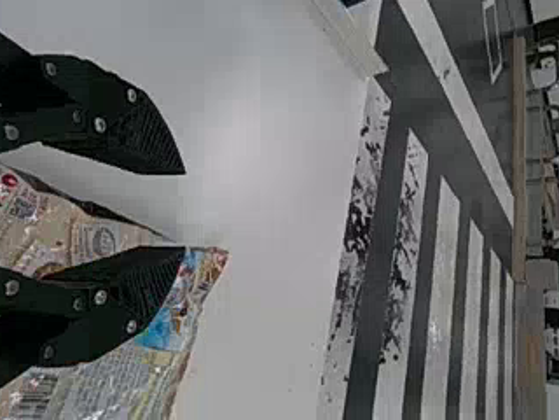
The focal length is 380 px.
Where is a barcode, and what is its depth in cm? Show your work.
Pixel: (39, 382)
Endpoints: (19, 391), (47, 402)
Apparent size = √((47 − 19)² + (402 − 391)²) = 30 px
Physical size ≈ 1.6 cm
Distance = focal length × physical size / apparent size = 380 × 1.6 / 30 = 20.3 cm
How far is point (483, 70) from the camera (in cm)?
489.1
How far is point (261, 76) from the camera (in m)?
0.454
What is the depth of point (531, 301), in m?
6.280
